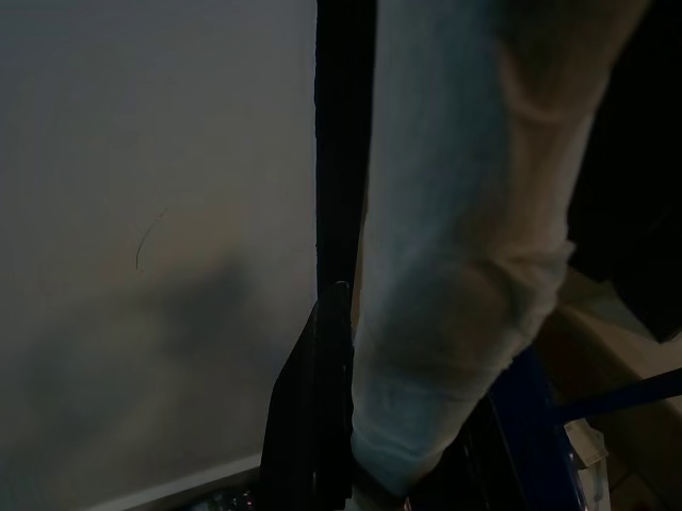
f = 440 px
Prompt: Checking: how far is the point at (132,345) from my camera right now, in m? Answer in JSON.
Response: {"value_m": 0.386}

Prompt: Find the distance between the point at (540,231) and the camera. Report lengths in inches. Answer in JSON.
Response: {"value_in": 2.1}

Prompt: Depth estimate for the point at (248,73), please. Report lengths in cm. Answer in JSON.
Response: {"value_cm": 26.3}

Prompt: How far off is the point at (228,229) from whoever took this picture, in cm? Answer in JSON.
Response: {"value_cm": 34.2}

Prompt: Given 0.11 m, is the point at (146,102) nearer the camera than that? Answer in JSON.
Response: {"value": false}

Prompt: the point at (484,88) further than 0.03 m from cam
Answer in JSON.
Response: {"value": true}

